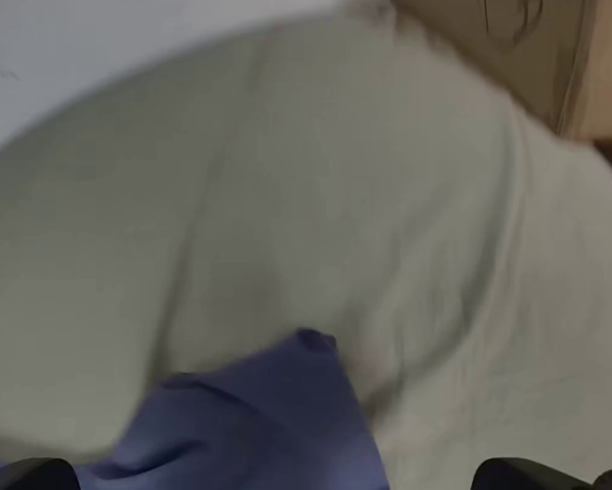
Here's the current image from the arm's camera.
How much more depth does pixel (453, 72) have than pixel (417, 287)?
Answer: 7.2 in.
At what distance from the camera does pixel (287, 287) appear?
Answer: 9.7 in.
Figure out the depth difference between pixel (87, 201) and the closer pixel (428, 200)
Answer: 3.8 in.
